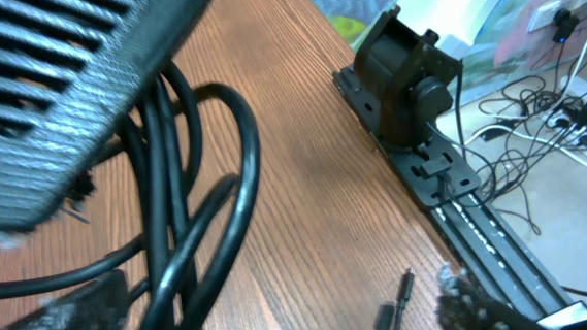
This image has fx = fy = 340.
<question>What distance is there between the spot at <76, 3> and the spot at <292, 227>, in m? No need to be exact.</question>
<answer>0.35 m</answer>
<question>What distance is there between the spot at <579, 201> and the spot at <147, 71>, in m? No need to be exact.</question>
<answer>1.56 m</answer>
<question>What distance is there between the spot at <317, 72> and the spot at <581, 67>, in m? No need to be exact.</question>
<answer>1.54 m</answer>
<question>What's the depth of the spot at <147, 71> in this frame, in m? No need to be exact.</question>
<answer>0.07 m</answer>
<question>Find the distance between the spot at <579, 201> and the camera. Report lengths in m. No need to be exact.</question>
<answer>1.20 m</answer>
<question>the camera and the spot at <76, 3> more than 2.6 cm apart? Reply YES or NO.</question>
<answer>YES</answer>
